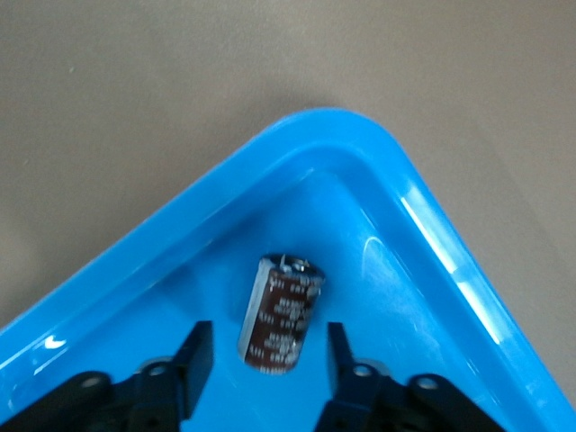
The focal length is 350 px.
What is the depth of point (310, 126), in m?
0.13
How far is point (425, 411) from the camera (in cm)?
9.8
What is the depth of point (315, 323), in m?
0.17
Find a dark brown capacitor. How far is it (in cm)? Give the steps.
Pixel: (281, 313)
Endpoints: (263, 372), (295, 258)
Apparent size = √((295 − 263)² + (372 − 258)²) = 118 px
Real size ≈ 5.1 cm
Depth = focal length × real size ÷ apparent size = 350 × 5.1 ÷ 118 = 15.1 cm
